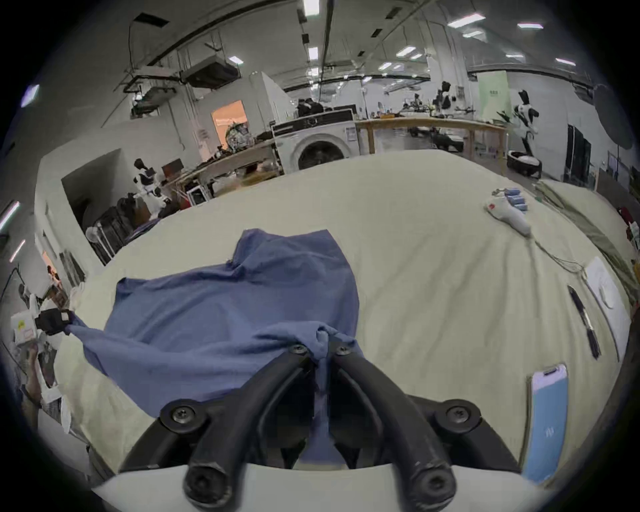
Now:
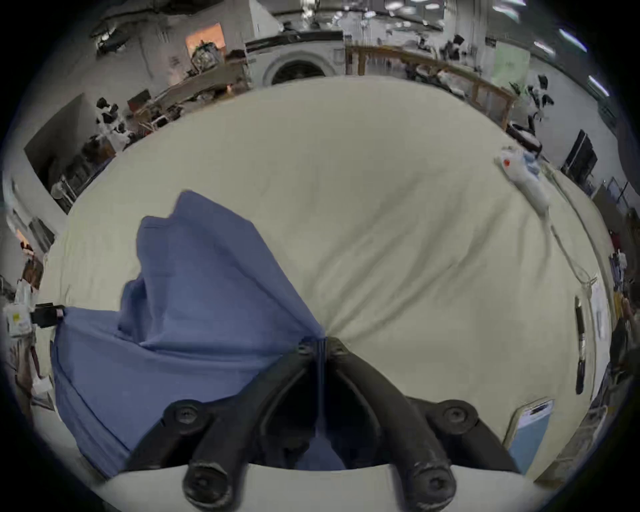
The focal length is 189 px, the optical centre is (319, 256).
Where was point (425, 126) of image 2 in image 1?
[425, 192]
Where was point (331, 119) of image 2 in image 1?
[356, 200]
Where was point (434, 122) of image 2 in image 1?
[432, 186]
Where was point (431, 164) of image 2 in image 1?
[430, 223]
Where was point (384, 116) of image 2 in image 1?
[394, 191]
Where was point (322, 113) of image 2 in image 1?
[348, 194]
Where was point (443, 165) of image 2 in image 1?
[439, 222]
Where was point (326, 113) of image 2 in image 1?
[351, 194]
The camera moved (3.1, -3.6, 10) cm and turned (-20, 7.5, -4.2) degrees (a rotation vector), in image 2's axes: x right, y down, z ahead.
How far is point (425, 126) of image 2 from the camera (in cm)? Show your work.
Same point in image 1: (425, 192)
Lens distortion: too large to triangulate
Estimated depth ≈ 26.2 cm
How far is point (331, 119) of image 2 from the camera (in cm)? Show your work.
Same point in image 1: (356, 200)
Lens distortion: too large to triangulate
Estimated depth ≈ 27.7 cm
